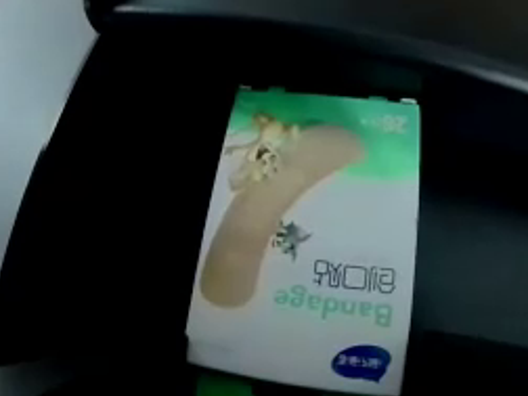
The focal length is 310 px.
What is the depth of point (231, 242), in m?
0.089
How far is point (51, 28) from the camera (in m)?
0.183
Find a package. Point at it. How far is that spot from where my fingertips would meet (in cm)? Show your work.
Where the fingertips would meet: at (289, 324), depth ≈ 10.7 cm
Package: at (302, 279), depth ≈ 8.4 cm
Ahead = object depth - fingertip depth = 8.4 - 10.7 = -2.3 cm
Right of the fingertips ≈ 0.5 cm
Down from the fingertips ≈ -2.5 cm
Distance = sqrt(ahead^2 + right^2 + down^2) = sqrt((-2.3)^2 + 0.5^2 + (-2.5)^2) = 3.4 cm
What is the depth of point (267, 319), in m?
0.081
